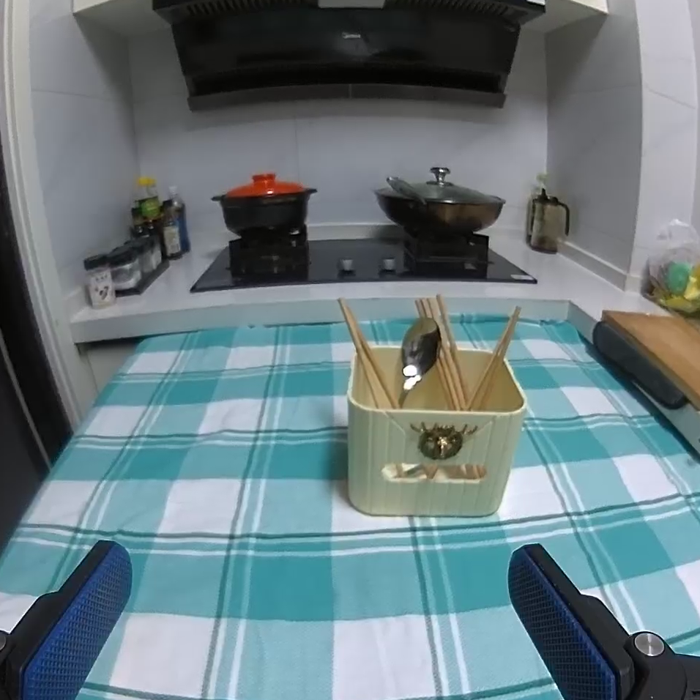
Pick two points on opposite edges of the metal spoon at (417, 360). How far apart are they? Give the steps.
True span ≈ 8.0 cm
Edges: (411, 389), (428, 315)
Span in pixels = √((428 − 411)² + (389 − 315)²) = 76 px
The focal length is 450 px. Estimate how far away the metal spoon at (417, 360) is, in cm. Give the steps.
Distance from the camera = focal length × true span / span in pixels = 450 × 8.0 / 76 = 47.4 cm
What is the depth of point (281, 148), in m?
1.133
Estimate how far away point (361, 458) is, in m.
0.404
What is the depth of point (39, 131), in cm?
61.0
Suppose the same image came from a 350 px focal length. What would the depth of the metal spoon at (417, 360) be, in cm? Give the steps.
Distance from the camera = focal length × true span / span in pixels = 350 × 8.0 / 76 = 36.8 cm
